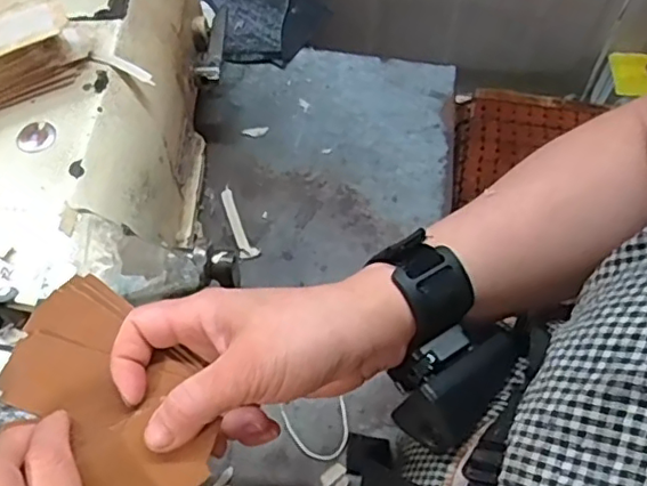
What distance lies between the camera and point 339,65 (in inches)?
23.39

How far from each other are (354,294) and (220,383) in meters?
0.073

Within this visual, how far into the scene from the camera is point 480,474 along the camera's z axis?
0.964 ft

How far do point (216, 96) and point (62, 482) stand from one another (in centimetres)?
38.9

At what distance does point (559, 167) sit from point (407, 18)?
48.9 centimetres

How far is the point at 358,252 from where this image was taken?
510 millimetres

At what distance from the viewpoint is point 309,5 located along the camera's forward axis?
0.629 metres

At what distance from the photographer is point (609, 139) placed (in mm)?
352

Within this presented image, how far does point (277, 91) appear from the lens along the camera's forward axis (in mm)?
585

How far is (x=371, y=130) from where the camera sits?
0.564 metres

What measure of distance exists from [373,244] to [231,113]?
0.177 metres

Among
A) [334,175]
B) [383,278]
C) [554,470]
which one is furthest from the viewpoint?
[334,175]

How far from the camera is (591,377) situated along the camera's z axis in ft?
0.719

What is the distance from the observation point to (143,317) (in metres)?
0.312

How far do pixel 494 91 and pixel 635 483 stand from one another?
0.667 metres

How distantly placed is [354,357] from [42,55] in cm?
27.7

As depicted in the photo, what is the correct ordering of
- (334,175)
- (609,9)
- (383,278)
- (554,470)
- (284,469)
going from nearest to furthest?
(554,470) < (383,278) < (284,469) < (334,175) < (609,9)

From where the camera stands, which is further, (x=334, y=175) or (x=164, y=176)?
(x=334, y=175)

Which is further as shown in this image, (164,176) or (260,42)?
(260,42)

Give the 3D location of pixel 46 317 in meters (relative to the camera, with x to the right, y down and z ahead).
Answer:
(-0.147, 0.040, 0.336)

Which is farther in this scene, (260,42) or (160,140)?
(260,42)

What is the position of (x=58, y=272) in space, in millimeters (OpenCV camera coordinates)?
(-147, 16, 352)

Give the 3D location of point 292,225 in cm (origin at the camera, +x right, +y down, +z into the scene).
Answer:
(-2.5, -1.4, 52.3)
